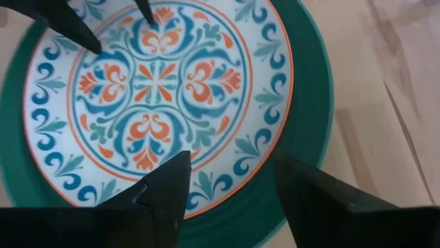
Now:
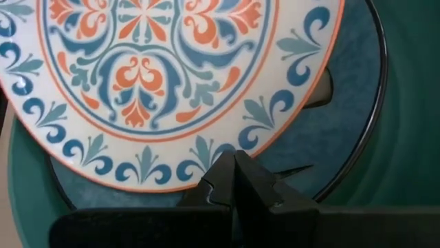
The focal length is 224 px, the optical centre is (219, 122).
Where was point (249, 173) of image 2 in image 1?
on the gripper
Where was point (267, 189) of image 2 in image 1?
on the gripper
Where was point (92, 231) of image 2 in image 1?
on the gripper
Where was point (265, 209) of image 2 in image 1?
on the gripper
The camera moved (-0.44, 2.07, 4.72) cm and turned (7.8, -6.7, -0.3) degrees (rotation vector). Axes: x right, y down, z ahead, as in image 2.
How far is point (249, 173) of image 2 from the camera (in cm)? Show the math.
Match in image 1: it moves with the camera, so can't triangulate
Depth ≈ 8.0 cm
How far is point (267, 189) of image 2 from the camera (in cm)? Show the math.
Match in image 1: it moves with the camera, so can't triangulate
Depth ≈ 6.8 cm
